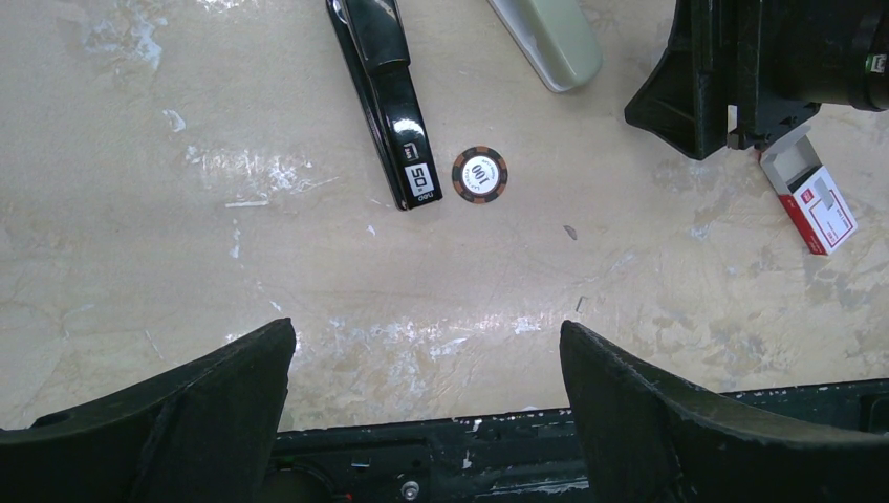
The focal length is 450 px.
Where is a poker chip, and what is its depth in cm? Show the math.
Position in the image: (479, 173)
Opposite edges: (460, 155), (499, 194)
Span in pixels = √((499 − 460)² + (194 − 155)²) = 55 px
True span ≈ 3.9 cm
Depth = focal length × true span / span in pixels = 450 × 3.9 / 55 = 31.9 cm
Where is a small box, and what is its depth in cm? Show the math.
Position in the image: (809, 196)
Opposite edges: (785, 207), (832, 180)
Span in pixels = √((832 − 785)² + (207 − 180)²) = 54 px
True span ≈ 4.2 cm
Depth = focal length × true span / span in pixels = 450 × 4.2 / 54 = 35.0 cm
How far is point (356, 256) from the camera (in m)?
0.31
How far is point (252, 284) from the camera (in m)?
0.30
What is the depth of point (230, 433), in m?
0.10
